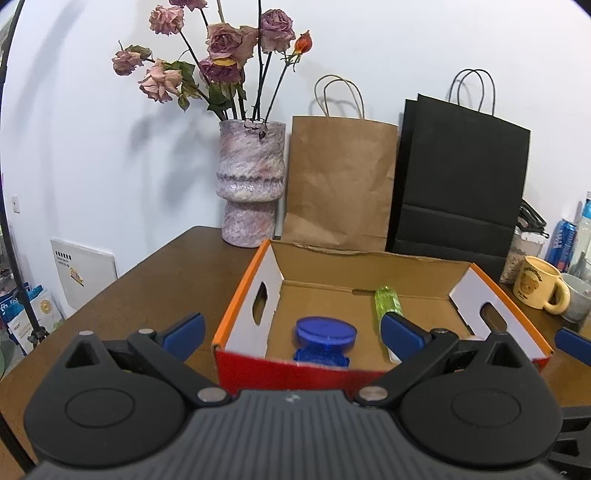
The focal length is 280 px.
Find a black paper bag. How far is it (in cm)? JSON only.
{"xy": [462, 177], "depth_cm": 41.6}
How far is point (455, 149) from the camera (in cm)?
40.3
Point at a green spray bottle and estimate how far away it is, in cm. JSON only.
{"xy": [387, 301], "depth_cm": 33.9}
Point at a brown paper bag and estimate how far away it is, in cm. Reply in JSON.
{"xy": [340, 185], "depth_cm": 50.6}
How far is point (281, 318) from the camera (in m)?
0.34
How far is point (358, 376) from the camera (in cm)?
17.7
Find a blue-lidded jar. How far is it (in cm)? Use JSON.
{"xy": [325, 332], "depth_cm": 27.7}
